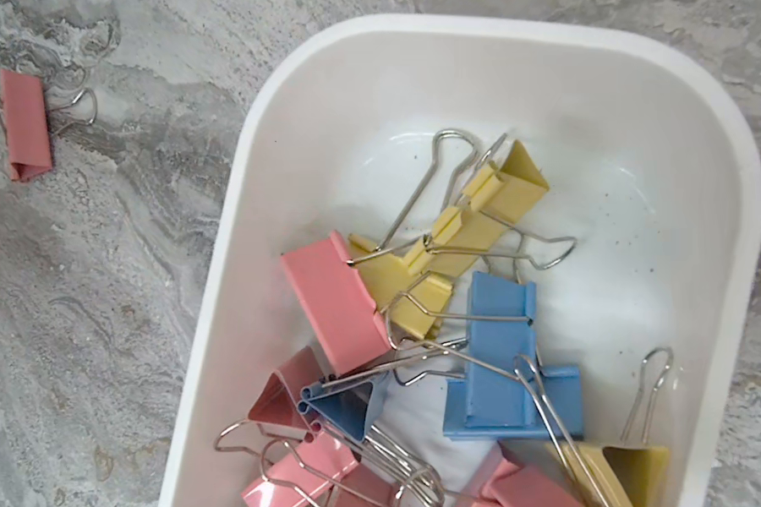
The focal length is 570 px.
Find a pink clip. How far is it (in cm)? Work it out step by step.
Position in the image: (328, 286)
Endpoints: (310, 245), (366, 362)
Size in pixels = √((366 - 310)² + (362 - 245)²) = 130 px
Actual size ≈ 4.9 cm
Depth = focal length · actual size / size in pixels = 570 · 4.9 / 130 = 21.5 cm
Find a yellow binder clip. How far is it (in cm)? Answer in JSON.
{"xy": [626, 469], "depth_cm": 17.8}
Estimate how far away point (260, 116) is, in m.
0.20
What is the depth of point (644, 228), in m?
0.21
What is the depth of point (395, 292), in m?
0.23
